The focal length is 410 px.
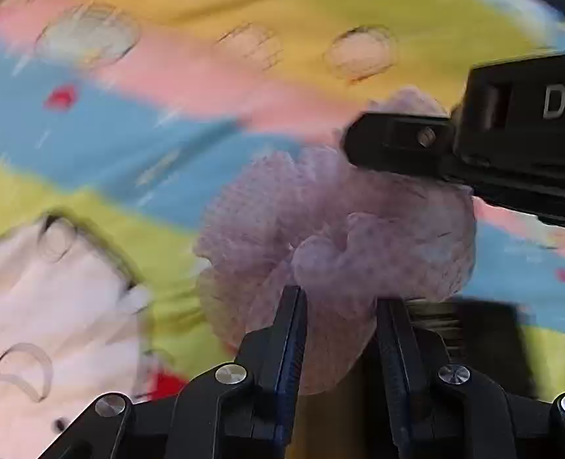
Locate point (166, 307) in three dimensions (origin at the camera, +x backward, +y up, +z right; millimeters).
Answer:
(-243, -49, -73)

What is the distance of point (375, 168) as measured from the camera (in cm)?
12.8

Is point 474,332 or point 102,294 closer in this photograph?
point 474,332

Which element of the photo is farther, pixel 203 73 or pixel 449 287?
pixel 203 73

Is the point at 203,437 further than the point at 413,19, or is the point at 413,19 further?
the point at 413,19

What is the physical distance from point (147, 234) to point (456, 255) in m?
0.204

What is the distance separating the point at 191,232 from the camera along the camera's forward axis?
0.911ft

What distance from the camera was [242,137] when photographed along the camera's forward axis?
34.1cm

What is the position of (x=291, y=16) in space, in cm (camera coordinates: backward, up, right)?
(-42.5, 24.5, 0.4)

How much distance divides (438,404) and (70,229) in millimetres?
241

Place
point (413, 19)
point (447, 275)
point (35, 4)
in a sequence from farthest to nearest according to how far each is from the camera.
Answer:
point (413, 19) > point (35, 4) > point (447, 275)

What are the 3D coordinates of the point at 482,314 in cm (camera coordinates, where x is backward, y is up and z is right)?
(-20.0, -4.9, 10.8)

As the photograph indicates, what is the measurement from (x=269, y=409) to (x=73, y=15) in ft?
1.420

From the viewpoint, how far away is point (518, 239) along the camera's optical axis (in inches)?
16.25

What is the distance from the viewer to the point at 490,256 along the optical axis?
379 mm

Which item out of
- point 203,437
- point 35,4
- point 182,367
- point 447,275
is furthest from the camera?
point 35,4

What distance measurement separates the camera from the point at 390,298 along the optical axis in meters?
0.113

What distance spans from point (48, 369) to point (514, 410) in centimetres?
22.3

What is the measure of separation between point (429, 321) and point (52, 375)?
20.6 centimetres

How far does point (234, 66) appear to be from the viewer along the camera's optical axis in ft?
1.332

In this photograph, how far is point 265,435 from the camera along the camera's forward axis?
7.1 centimetres

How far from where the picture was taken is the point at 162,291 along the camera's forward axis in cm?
24.8

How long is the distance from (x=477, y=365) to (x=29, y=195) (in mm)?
290
